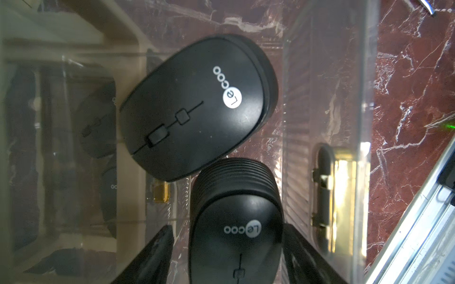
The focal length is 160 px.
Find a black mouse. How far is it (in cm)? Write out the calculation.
Location: (199, 104)
Edge pixels: (166, 60), (231, 150)
Span in the image = sqrt((231 - 166)^2 + (150 - 60)^2) = 111 px
Real span ≈ 5.5 cm
Distance from the camera = focal length * real span / span in the image = 160 * 5.5 / 111 = 7.9 cm
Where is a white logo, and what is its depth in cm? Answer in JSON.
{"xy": [231, 95], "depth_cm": 7.9}
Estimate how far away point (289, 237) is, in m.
0.083
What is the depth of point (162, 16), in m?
0.262
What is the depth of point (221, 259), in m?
0.090
